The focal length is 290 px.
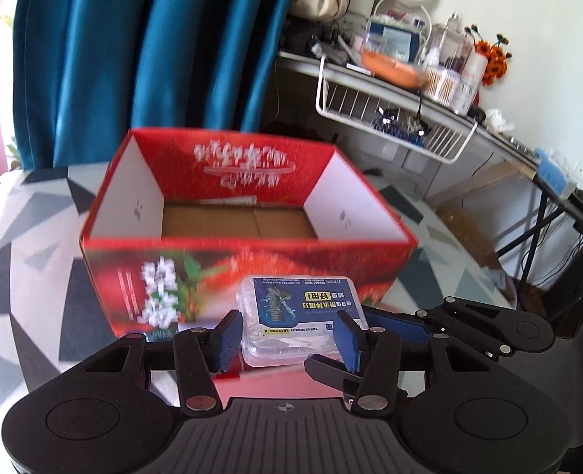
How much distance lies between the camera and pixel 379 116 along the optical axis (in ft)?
2.068

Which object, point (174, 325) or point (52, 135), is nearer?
point (174, 325)

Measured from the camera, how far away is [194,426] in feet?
0.160

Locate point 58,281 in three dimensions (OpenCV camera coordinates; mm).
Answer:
(-280, 51, 264)

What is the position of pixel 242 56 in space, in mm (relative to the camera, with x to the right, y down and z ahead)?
(-84, -321, 441)

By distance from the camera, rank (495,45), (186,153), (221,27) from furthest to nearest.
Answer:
(495,45) > (221,27) > (186,153)

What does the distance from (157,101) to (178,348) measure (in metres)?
0.485

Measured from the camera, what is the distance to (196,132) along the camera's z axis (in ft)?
1.171

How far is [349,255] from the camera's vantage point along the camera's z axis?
0.252 meters

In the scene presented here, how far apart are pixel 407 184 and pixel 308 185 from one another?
88.9 centimetres

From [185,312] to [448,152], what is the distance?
0.608 m

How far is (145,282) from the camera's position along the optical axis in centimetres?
20.8

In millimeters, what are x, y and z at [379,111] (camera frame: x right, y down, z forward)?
(218, -313, 654)

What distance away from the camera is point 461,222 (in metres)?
1.087

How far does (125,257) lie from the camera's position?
18.7 cm

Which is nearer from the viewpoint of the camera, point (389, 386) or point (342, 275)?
point (389, 386)

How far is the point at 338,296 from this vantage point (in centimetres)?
17.2

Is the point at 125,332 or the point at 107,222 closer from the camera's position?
the point at 107,222

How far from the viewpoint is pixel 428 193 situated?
1.188 meters

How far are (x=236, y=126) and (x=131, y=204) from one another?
1.145 ft

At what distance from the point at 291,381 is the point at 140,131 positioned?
0.349m

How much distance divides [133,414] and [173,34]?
1.623 feet

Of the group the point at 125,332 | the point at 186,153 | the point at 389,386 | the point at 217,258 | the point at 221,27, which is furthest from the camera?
the point at 221,27
